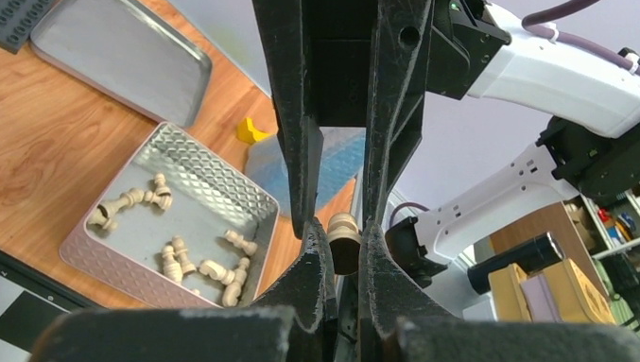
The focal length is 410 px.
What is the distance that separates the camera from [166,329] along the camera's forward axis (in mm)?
35

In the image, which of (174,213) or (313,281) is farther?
(174,213)

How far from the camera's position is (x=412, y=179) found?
0.885m

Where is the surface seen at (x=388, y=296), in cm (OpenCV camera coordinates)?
(1.4, 2.3, 8.1)

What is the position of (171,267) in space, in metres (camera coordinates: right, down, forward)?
(-0.144, 0.085, 0.411)

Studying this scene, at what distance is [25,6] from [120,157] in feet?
0.627

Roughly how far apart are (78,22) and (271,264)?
1.227ft

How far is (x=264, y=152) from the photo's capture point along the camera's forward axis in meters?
0.575

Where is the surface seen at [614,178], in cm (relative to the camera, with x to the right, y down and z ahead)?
(29.9, -0.3, 38.9)

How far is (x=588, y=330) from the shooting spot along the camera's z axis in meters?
0.032

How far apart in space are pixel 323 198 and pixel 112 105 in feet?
0.922

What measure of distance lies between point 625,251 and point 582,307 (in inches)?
159.72

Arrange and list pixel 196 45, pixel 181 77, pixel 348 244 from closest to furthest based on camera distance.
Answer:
pixel 348 244, pixel 181 77, pixel 196 45

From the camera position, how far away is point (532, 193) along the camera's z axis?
0.444 metres

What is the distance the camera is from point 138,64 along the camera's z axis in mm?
544

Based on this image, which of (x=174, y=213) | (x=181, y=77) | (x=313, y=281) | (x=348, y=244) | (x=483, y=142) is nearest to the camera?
(x=313, y=281)

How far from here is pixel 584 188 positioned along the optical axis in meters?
0.403

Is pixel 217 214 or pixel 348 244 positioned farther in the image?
pixel 217 214

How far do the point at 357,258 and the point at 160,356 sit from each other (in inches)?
3.10

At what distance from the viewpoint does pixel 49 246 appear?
36.4 centimetres

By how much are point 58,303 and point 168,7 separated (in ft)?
1.628

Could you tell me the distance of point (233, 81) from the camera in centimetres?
67.9

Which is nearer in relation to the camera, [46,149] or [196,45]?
[46,149]
